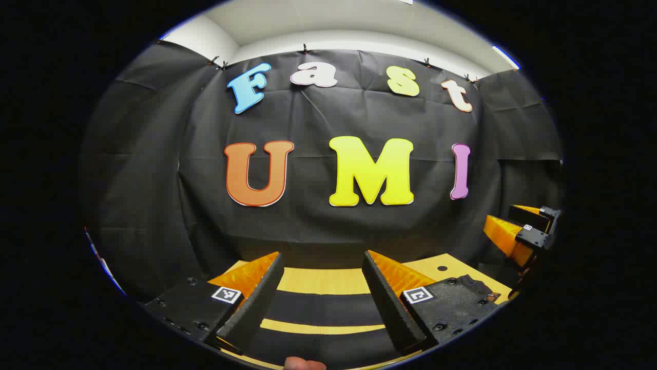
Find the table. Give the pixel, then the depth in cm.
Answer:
(329,280), 55.8 cm

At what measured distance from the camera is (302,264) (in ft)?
2.123

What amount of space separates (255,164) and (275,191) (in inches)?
6.38

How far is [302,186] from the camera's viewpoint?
2.097ft

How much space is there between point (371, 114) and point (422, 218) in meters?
0.570

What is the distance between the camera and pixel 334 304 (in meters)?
0.382

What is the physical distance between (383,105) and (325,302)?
931 mm

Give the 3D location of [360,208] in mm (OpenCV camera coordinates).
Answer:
(131, 90, 634)

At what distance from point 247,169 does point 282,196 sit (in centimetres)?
20.4

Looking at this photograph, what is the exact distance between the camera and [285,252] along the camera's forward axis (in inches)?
25.13

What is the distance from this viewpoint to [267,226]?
0.626 metres

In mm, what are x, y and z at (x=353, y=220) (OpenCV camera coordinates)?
(102, 145, 631)

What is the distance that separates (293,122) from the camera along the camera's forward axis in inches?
25.78

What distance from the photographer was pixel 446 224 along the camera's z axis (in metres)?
0.641

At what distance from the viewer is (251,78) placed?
2.168 feet
